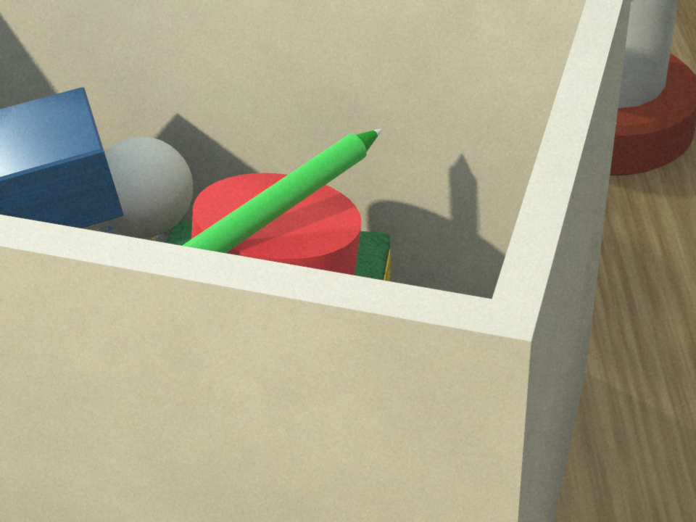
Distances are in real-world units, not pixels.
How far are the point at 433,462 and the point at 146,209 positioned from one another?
0.21m

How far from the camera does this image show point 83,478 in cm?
35.6

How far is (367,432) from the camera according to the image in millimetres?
297

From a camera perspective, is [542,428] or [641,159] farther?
[641,159]

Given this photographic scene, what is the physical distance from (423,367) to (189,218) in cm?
28.6

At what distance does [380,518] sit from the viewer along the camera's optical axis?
32.1 centimetres

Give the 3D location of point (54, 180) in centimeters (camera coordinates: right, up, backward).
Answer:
(-10.9, 3.0, -42.1)

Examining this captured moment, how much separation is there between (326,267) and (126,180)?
0.11 m

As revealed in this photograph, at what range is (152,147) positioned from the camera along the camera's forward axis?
1.545 ft

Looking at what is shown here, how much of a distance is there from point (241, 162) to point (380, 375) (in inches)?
9.59

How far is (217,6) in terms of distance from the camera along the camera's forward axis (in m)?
0.46

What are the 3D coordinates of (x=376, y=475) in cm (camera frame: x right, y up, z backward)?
(0.8, -5.8, -30.8)

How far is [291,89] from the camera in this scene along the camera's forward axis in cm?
47.1

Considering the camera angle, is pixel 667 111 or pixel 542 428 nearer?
pixel 542 428

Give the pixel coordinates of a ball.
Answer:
(148,185)

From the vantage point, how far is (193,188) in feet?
1.73

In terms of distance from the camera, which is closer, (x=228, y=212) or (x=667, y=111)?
(x=228, y=212)

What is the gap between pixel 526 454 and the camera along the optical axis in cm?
29.5
